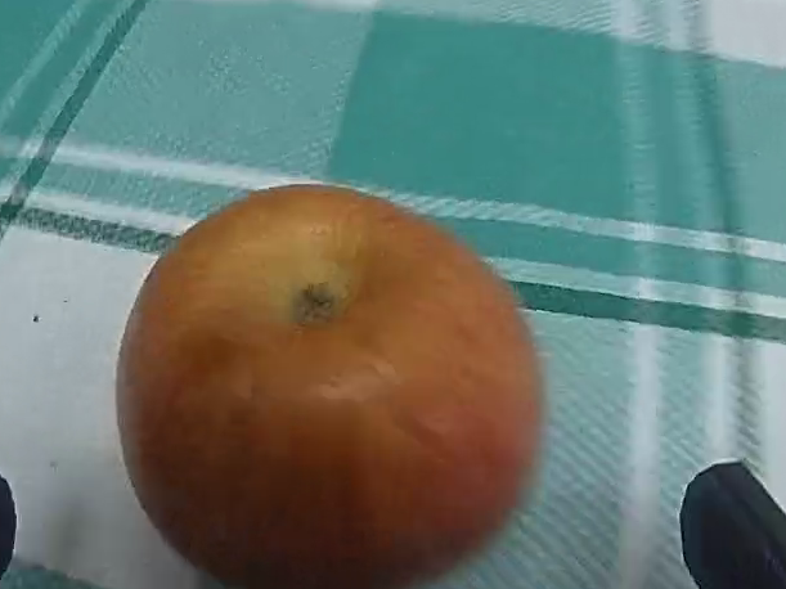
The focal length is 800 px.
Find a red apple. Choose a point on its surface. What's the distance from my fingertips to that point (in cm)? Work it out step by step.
Where the fingertips would meet: pixel (348, 458), depth: about 12.9 cm
Red apple: pixel (328, 390), depth: about 9.6 cm
Ahead = object depth - fingertip depth = 9.6 - 12.9 = -3.3 cm
Right of the fingertips: about -0.3 cm
Down from the fingertips: about -1.8 cm
Straight-line distance = sqrt(ahead^2 + right^2 + down^2) = sqrt((-3.3)^2 + (-0.3)^2 + (-1.8)^2) = 3.8 cm
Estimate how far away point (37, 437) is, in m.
0.151
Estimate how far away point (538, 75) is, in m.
0.213
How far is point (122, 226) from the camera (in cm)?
18.6
